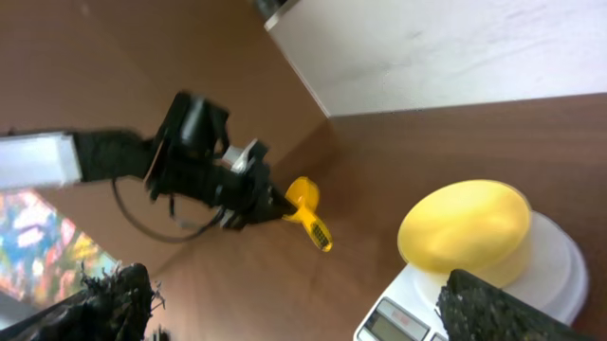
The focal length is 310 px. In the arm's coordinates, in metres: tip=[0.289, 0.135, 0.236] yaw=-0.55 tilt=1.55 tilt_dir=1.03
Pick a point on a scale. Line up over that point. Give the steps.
Scale: at (551, 285)
Spot straight below the gripper: below the picture
Offset right in the picture ≈ 0.099 m
Offset up in the picture ≈ 0.112 m
Picture right, in the arm's axes = (cos(yaw), sin(yaw)) = (cos(-0.55), sin(-0.55)) = (0.853, -0.523)
Picture up, in the arm's axes = (-sin(yaw), cos(yaw)) = (0.523, 0.853)
Move = offset right × picture right + offset up × picture up = 0.099 × (0.853, -0.523) + 0.112 × (0.523, 0.853) = (0.143, 0.044) m
Goal = tip + move = (0.289, 0.135) + (0.143, 0.044) = (0.432, 0.179) m
Distance to move = √(0.143² + 0.044²) = 0.150 m
Lined up before moving (within 0.02 m)? 0.150 ≥ 0.02, so no
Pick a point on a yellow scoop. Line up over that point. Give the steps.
Yellow scoop: at (302, 194)
Spot straight below the gripper: below the picture
Offset right in the picture ≈ -0.087 m
Offset up in the picture ≈ 0.316 m
Picture right, in the arm's axes = (cos(yaw), sin(yaw)) = (cos(-0.55), sin(-0.55)) = (0.853, -0.523)
Picture up, in the arm's axes = (-sin(yaw), cos(yaw)) = (0.523, 0.853)
Move = offset right × picture right + offset up × picture up = -0.087 × (0.853, -0.523) + 0.316 × (0.523, 0.853) = (0.091, 0.315) m
Goal = tip + move = (0.289, 0.135) + (0.091, 0.315) = (0.380, 0.450) m
Distance to move = √(0.091² + 0.315²) = 0.328 m
Lined up before moving (within 0.02 m)? 0.328 ≥ 0.02, so no
